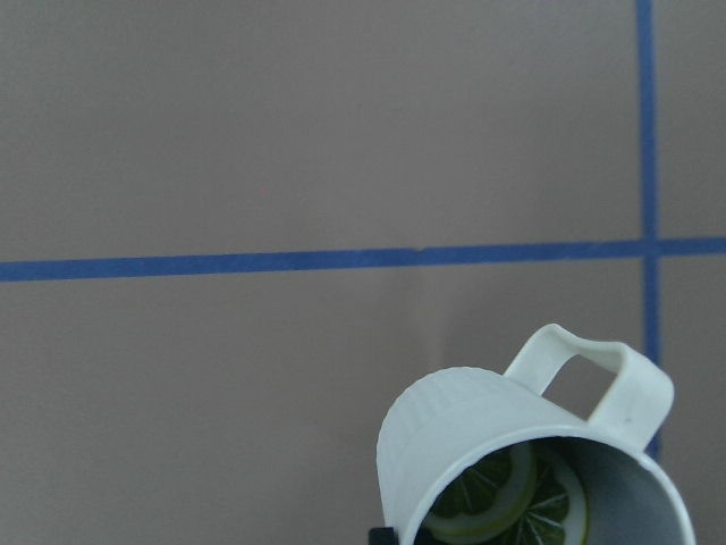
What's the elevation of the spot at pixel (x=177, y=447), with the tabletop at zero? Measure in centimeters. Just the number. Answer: 0.0
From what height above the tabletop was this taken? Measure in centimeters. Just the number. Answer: 28.4
